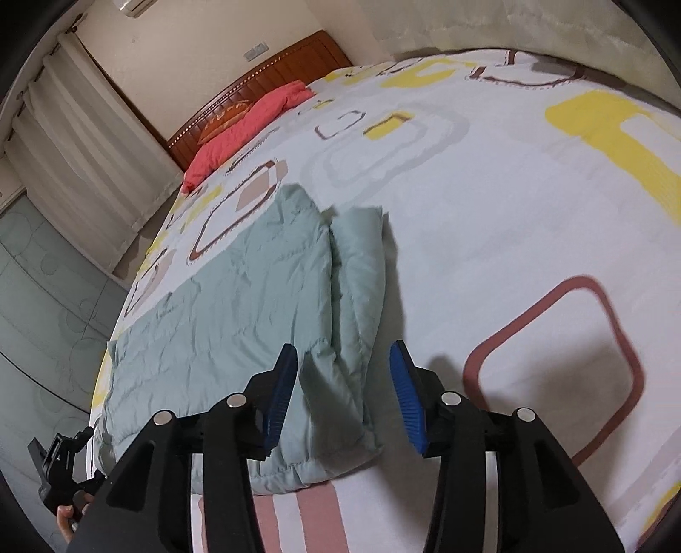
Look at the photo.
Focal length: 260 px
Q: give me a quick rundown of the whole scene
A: It's a bedroom seen at a tilt, with black gripper fingers in the foreground over a bed. A puffy grey-green folded item sits on a white sheet with yellow, brown and grey shapes. Red and orange pillows, a wooden headboard and a pale curtain are in the background.
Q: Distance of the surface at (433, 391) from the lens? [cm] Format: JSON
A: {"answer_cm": 8.1}
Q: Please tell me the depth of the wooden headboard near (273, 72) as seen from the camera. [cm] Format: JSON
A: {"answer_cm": 125.0}
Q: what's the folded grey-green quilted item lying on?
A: It's lying on a bed covered with a white patterned sheet.
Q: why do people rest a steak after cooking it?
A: Resting lets the juices settle back into the meat so less runs out when you cut it.
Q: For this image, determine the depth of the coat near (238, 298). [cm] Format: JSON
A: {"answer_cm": 21.1}
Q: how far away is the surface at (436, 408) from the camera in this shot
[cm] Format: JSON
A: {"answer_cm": 7.3}
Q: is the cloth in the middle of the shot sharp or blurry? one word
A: Sharp
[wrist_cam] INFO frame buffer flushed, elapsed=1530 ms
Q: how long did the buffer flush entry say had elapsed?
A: 1530 ms
